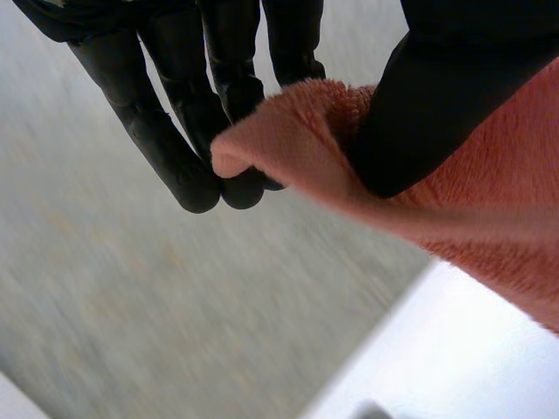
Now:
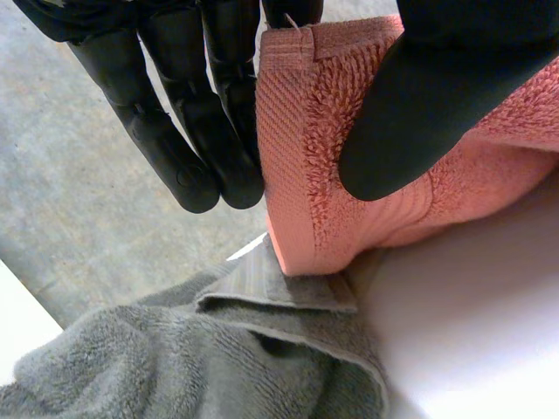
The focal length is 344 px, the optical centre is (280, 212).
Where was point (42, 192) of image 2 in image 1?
[134, 395]
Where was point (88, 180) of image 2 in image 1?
[171, 373]
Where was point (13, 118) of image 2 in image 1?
[103, 335]
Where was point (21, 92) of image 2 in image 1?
[107, 312]
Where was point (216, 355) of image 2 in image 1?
out of view
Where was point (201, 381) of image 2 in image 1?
out of view
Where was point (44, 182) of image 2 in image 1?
[134, 386]
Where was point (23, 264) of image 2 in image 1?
out of view
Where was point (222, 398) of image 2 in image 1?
out of view
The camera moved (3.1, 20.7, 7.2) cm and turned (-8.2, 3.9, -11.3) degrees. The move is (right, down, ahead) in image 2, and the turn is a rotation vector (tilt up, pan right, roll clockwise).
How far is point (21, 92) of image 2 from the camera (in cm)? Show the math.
Match in image 1: (107, 312)
Lens distortion: small
Corrected for the turn = (107, 312) rotated by (8.2, -3.9, 11.3) degrees = (69, 225)
Parallax in y = 225 - 92 = 133 px
Pixels from centre = 225 - 212 = 13 px
Depth = (focal length * move down - pixels from centre * move ahead) / parallax = (344 * 20.7 - 13 * 7.2) / 133 = (7120.8 - 93.6) / 133 = 7027.2 / 133 = 52.8 cm
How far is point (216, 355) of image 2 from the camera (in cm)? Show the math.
Match in image 1: out of view, so can't triangulate
Estimated depth: about 19.8 cm
